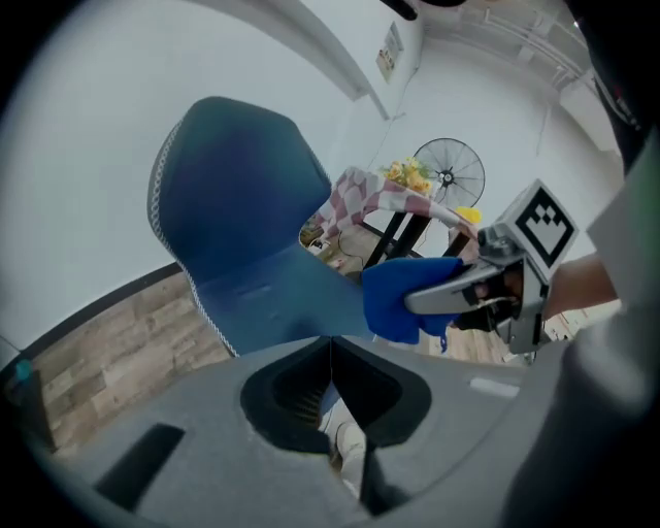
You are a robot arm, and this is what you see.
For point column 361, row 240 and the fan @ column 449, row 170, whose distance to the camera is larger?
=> point column 361, row 240
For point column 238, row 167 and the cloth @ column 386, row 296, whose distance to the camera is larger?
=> point column 238, row 167
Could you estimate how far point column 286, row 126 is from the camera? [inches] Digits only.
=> 12.1
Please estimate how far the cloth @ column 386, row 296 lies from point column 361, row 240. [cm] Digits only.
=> 170.9
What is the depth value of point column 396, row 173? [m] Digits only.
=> 0.488
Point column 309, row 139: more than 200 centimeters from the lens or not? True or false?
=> false
